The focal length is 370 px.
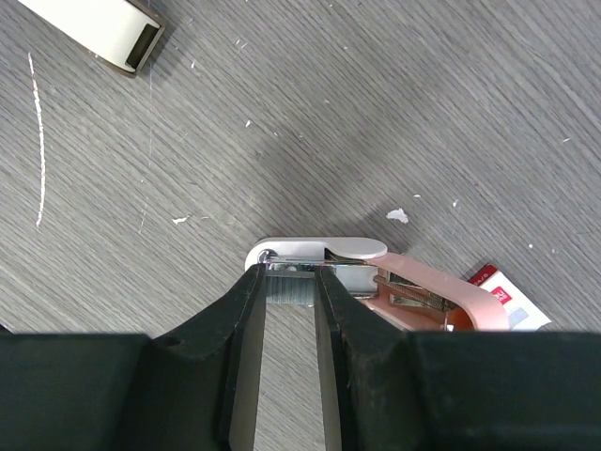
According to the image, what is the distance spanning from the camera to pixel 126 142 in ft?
0.564

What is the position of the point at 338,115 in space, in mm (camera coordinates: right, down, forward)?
(19, -52, 166)

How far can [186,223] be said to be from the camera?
181mm

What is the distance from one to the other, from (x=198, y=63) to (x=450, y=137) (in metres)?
0.118

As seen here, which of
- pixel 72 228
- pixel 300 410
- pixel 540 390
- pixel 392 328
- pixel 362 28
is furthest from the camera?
pixel 300 410

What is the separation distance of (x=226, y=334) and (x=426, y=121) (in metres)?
0.135

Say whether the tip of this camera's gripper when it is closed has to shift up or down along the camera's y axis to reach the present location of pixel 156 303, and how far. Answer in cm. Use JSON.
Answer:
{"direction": "down", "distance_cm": 2.1}

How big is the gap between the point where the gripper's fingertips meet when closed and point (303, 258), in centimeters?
2.5

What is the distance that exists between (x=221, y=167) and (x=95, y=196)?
0.064m

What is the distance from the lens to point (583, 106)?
0.532 ft

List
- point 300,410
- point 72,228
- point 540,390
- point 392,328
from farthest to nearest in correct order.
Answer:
point 300,410 → point 72,228 → point 392,328 → point 540,390

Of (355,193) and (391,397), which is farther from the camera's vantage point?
(355,193)

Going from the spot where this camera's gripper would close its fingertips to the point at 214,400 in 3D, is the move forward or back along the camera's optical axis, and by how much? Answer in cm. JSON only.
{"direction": "back", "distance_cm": 9.0}

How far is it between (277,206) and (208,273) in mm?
50

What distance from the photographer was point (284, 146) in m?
0.171

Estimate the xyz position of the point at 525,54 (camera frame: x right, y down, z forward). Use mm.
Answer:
(99, -75, 157)

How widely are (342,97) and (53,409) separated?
0.158 meters

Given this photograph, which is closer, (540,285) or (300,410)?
(540,285)

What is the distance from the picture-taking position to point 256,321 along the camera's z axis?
0.375 ft

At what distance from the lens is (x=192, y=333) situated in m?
0.080

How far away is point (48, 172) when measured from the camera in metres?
0.177

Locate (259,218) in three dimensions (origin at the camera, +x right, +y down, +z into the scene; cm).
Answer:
(-1.7, -0.6, 18.0)

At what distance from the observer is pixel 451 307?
0.127 meters

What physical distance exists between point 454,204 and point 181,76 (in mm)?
139

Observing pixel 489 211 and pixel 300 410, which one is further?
pixel 300 410

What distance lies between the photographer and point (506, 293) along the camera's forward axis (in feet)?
0.569

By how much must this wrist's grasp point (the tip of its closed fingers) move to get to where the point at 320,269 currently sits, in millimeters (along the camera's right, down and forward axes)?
(12, -3, -11)
